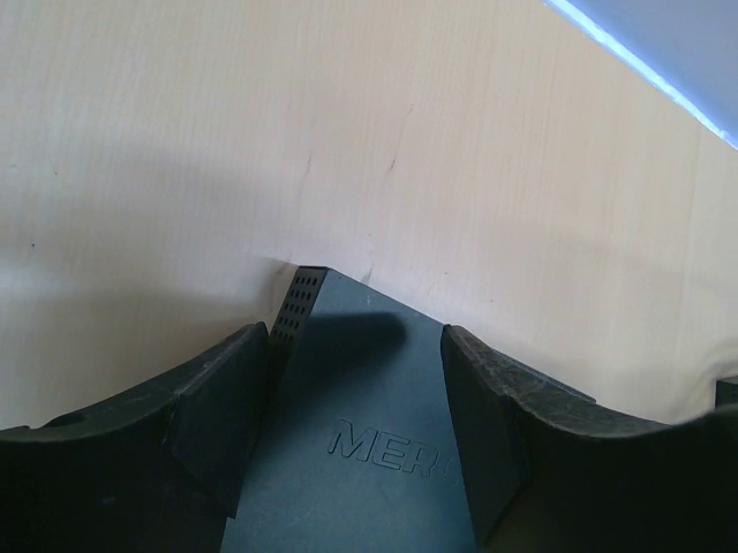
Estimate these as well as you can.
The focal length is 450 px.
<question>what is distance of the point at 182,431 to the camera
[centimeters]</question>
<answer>About 8.5 cm from the camera.</answer>
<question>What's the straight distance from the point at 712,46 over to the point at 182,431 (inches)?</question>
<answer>About 13.3 in.</answer>
